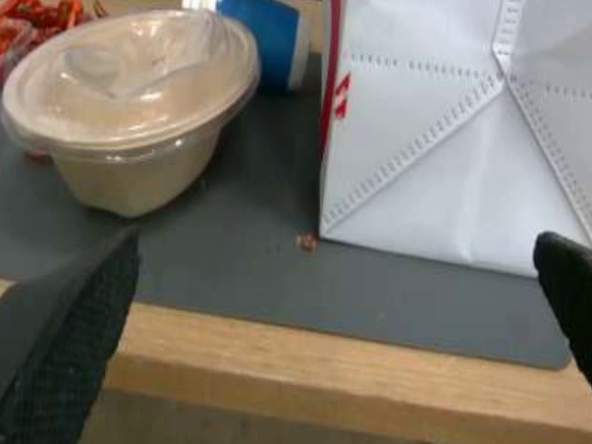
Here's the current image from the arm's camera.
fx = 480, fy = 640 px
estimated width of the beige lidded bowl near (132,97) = 16.9 cm.
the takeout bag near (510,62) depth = 28.4 cm.
